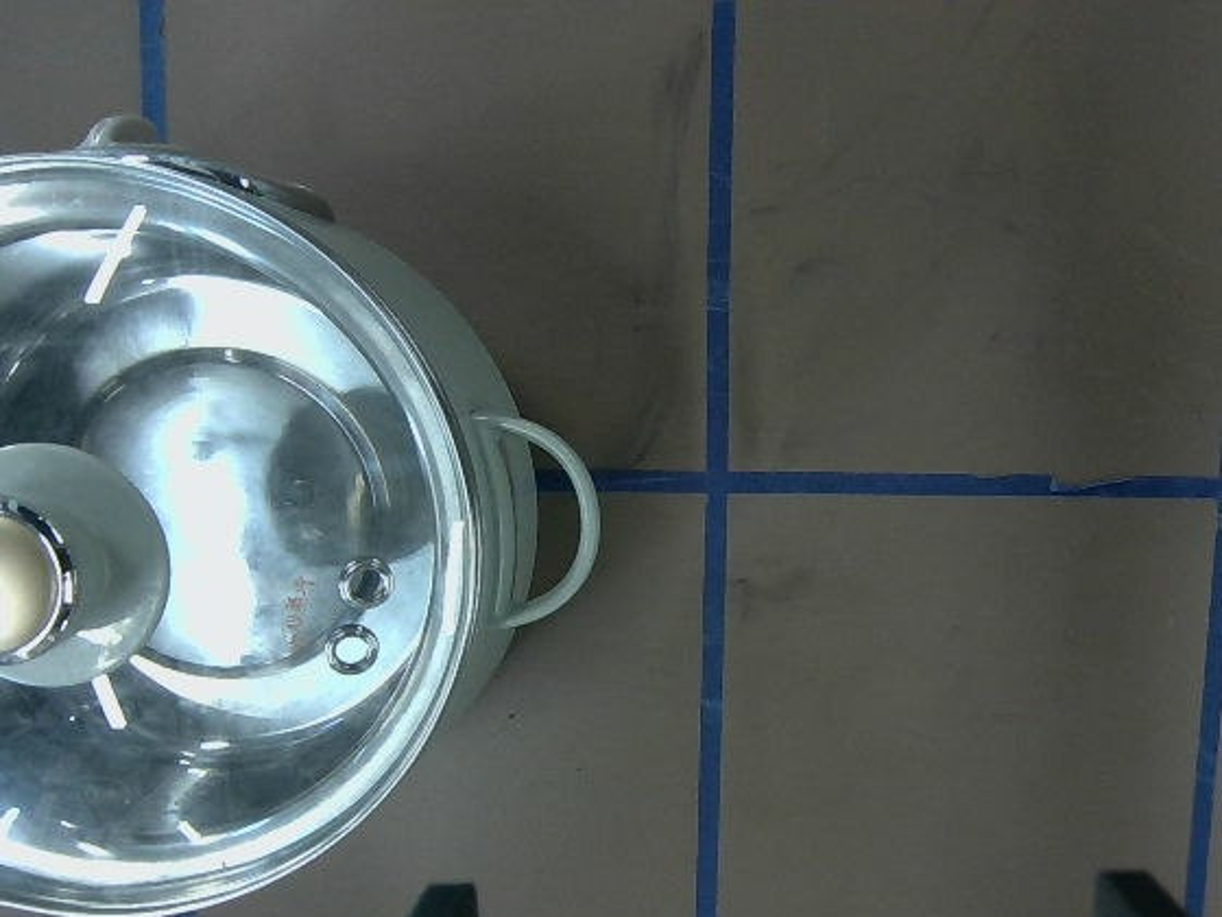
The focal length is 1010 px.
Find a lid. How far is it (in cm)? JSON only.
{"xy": [186, 343], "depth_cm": 38.7}
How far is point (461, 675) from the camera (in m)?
0.34
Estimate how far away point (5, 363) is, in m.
0.38
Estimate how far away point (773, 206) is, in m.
0.45
